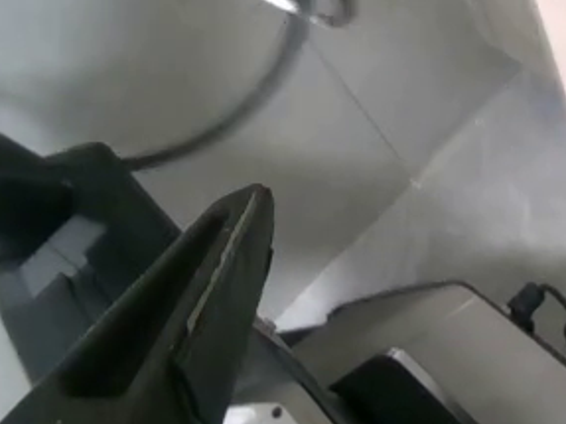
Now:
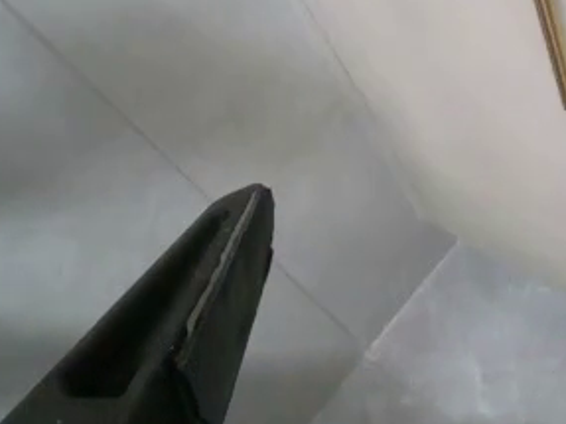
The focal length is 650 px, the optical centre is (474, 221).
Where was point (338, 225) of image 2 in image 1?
[394, 31]
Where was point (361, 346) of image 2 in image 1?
[410, 173]
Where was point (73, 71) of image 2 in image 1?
out of view
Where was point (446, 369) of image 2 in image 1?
[496, 201]
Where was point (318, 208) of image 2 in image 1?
[375, 6]
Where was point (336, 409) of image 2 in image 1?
[381, 233]
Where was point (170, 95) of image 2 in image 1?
out of view
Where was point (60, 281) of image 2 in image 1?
[106, 38]
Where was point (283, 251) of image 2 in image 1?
[335, 49]
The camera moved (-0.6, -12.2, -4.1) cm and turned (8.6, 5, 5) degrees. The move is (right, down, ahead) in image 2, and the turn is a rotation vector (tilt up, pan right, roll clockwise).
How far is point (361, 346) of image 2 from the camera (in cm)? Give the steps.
In image 1: (410, 173)
Lens distortion: small
Corrected for the turn = (410, 173) rotated by (-8.6, -5, -5) degrees = (352, 279)
Disparity in y = 279 − 346 = -67 px
Pixels from centre = 279 − 221 = 58 px
Depth = (focal length × move down − pixels from centre × move ahead) ÷ disparity = (650 × (-12.2) − 58 × (-4.1)) ÷ (-67) = (-7930 − (-237.8)) ÷ (-67) = -7692.2 ÷ (-67) = 114.8 cm
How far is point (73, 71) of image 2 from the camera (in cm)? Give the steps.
In image 1: out of view, so can't triangulate
Estimated depth ≈ 62.4 cm
